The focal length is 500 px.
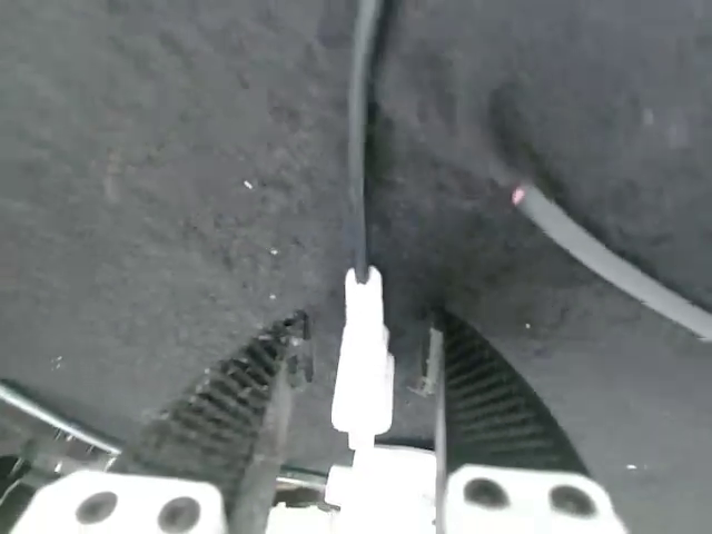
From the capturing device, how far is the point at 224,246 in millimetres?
116

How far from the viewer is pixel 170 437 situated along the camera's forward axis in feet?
0.29

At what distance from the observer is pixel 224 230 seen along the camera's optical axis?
11.3cm

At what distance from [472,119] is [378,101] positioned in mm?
16

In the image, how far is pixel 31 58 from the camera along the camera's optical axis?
0.292ft

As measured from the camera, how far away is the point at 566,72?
0.08 metres

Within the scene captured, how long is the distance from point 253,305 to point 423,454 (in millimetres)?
79

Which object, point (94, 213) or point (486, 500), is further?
point (94, 213)

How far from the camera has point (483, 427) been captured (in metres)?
0.09

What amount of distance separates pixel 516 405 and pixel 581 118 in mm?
53

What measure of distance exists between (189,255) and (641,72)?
0.10 metres

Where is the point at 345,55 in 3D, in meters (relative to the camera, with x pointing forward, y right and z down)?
(0.081, -0.003, -0.034)

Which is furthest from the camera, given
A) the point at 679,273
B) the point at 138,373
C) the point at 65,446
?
the point at 65,446

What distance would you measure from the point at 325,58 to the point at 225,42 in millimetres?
17

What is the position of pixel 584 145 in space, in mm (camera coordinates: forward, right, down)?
(86, 37, -21)

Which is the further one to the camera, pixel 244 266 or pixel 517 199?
pixel 244 266

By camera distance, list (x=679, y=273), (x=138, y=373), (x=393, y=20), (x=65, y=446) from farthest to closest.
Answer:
(x=65, y=446) → (x=138, y=373) → (x=679, y=273) → (x=393, y=20)

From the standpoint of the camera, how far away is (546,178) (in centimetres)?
9.1

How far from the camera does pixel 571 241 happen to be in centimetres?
9.7

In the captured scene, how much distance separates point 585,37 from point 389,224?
4.8 cm

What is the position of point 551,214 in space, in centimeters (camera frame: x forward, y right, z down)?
(9.5, 3.5, -1.0)

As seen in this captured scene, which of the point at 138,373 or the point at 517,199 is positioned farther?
the point at 138,373

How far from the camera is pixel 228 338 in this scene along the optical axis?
0.14m
